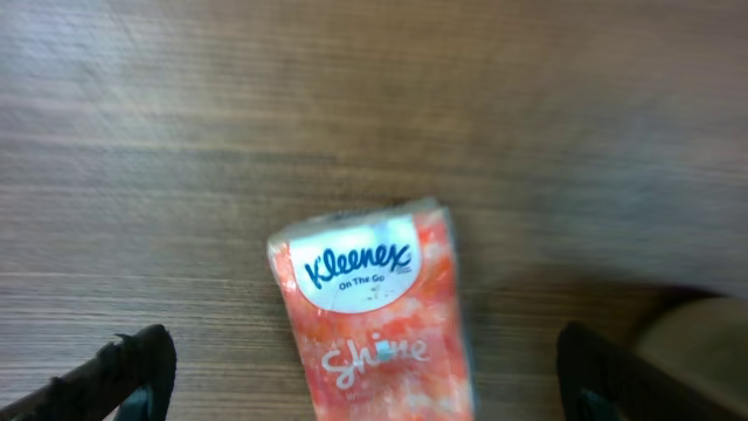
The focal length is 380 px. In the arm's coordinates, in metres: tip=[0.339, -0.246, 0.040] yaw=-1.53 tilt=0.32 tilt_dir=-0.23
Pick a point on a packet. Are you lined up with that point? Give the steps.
Packet: pixel (365, 264)
Spot straight below the gripper: (366, 313)
Gap right in the picture ≈ 0.000 m
Gap up in the picture ≈ 0.016 m
Picture right, in the arm's axes = (cos(yaw), sin(yaw)) = (cos(-1.53), sin(-1.53)) = (0.041, -0.999)
Picture up, in the arm's axes = (-sin(yaw), cos(yaw)) = (0.999, 0.041)
Move = gap right × picture right + gap up × picture up = 0.000 × (0.041, -0.999) + 0.016 × (0.999, 0.041) = (0.016, 0.001) m
New position = tip + move = (0.339, -0.246) + (0.016, 0.001) = (0.355, -0.245) m
Distance to move = √(0.016² + 0.001²) = 0.016 m
Lined up (within 0.02 m)? 0.016 < 0.02, so yes
